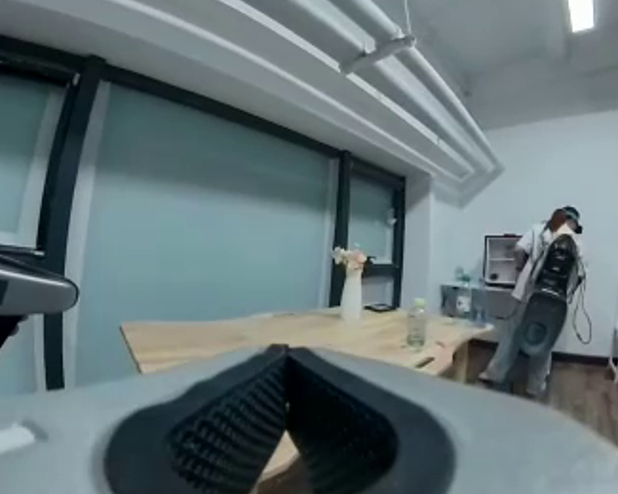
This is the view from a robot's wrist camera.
Assess if the point at column 103, row 73 is at a larger distance from the camera than the point at column 518, row 35. Reply YES or NO.
NO
what is distance of the point at column 455, row 257 to the camera
(in metres) Leave out the unit.
3.20
Using depth, how far is the point at column 303, row 97 from the point at column 236, row 118 in metres? Leave out the unit.
0.37
Range to the point at column 236, row 118 in metres? Leave out the unit.
1.40
